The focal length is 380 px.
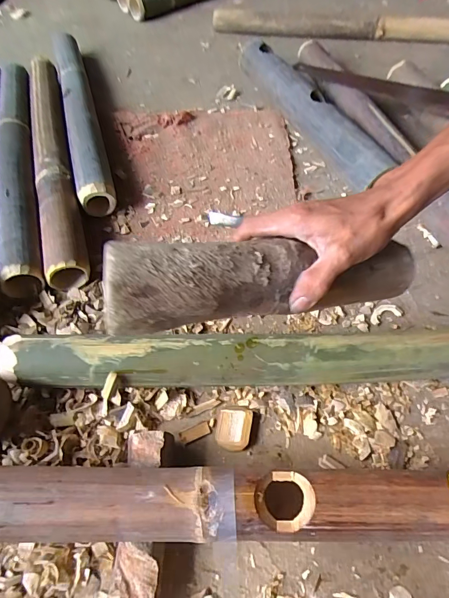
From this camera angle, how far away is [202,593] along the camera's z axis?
1.173 ft

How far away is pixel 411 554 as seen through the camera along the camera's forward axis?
1.232 ft

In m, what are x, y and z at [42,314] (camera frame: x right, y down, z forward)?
(-0.245, 0.021, 0.510)

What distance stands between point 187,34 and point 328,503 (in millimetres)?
1159

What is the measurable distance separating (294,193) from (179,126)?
0.291 meters

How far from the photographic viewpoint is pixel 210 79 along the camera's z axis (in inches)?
35.45

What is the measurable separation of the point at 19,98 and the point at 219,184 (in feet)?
1.488

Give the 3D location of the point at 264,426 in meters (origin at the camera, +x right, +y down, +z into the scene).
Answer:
(0.047, 0.150, 0.446)

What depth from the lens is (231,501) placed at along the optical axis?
0.332 meters

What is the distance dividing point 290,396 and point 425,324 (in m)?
0.218

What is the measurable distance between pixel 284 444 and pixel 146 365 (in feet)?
0.596

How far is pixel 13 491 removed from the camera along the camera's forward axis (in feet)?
1.060

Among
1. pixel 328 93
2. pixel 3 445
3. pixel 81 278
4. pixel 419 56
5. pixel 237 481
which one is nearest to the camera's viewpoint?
pixel 237 481

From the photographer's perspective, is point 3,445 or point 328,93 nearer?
point 3,445

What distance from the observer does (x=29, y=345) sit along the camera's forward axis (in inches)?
16.64

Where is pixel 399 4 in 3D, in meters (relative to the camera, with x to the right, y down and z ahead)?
(0.471, -0.792, 1.019)

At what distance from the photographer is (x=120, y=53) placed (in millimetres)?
987

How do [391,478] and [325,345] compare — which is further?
[325,345]

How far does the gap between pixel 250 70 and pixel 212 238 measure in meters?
0.467

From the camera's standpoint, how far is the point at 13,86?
770 millimetres

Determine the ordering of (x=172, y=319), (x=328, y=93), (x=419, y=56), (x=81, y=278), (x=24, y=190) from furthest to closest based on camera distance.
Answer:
(x=419, y=56)
(x=328, y=93)
(x=24, y=190)
(x=81, y=278)
(x=172, y=319)

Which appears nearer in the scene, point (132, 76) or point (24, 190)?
point (24, 190)

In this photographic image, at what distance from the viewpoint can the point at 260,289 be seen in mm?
291
